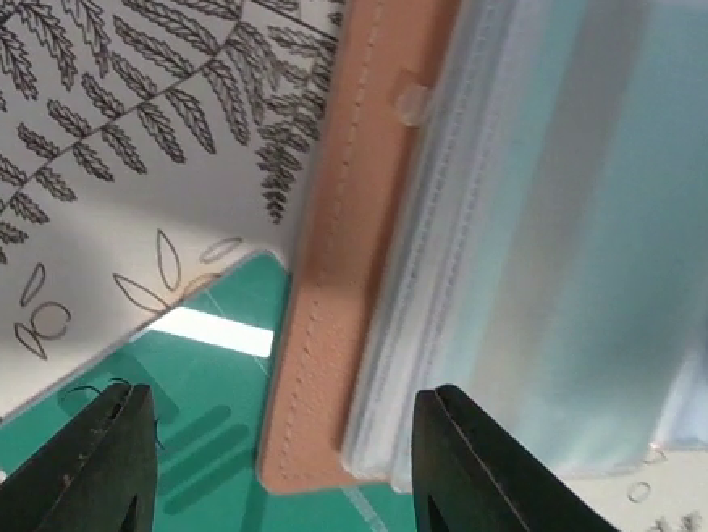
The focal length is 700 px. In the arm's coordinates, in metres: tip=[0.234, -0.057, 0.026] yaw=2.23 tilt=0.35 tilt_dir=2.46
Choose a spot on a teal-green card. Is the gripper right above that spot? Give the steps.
Teal-green card: pixel (202, 350)
Spot straight below the gripper: (243, 336)
Gap right in the picture ≈ -0.007 m
Gap up in the picture ≈ -0.001 m
Picture right, in the arm's axes = (cos(yaw), sin(yaw)) = (cos(2.23), sin(2.23)) = (-0.612, 0.790)
Picture up, in the arm's axes = (-sin(yaw), cos(yaw)) = (-0.790, -0.612)
Move = gap right × picture right + gap up × picture up = -0.007 × (-0.612, 0.790) + (-0.001) × (-0.790, -0.612) = (0.005, -0.005) m
Goal = tip + move = (0.234, -0.057) + (0.005, -0.005) = (0.239, -0.062) m
Distance to move = √(0.005² + (-0.005)²) = 0.007 m
Lined up (within 0.02 m)? 0.007 < 0.02, so yes
